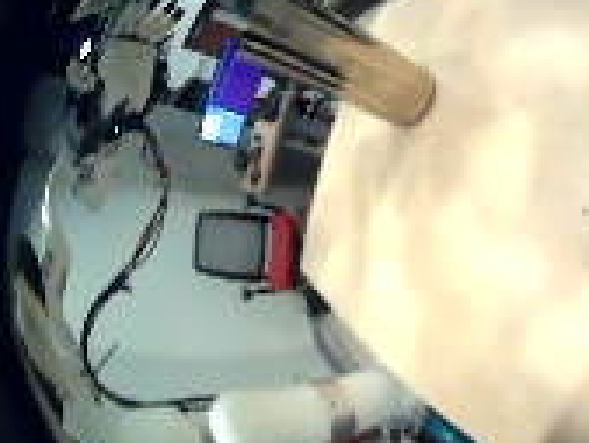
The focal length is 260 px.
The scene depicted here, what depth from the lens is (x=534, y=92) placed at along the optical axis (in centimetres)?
18.0

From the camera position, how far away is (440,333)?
0.28m

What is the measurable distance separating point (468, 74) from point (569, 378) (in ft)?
1.33

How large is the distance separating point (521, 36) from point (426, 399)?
1.714ft

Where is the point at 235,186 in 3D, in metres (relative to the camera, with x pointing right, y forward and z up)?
(-0.564, 2.696, 0.307)

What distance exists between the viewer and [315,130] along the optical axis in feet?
4.59

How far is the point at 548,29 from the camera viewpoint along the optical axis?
161mm

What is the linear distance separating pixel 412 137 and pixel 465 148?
4.59 inches

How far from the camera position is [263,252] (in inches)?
77.30

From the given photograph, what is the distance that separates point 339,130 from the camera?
0.66 metres

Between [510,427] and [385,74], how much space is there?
468 millimetres

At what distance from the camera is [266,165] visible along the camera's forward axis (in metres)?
1.34

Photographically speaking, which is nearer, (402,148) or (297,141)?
(402,148)

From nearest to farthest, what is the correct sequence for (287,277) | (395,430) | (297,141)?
(395,430) < (287,277) < (297,141)

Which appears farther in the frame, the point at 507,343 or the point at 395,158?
the point at 395,158

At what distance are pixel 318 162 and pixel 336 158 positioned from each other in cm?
187.8

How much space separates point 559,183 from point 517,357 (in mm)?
190

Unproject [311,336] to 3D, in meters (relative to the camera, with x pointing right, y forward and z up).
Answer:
(0.073, 2.170, -0.909)

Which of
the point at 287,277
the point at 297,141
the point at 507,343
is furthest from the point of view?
the point at 297,141

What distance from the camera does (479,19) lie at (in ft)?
0.90

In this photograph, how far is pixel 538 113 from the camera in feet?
0.58

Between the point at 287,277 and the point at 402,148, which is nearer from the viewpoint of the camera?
the point at 402,148

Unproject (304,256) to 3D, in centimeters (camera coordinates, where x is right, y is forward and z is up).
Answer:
(2.6, 75.1, -9.1)
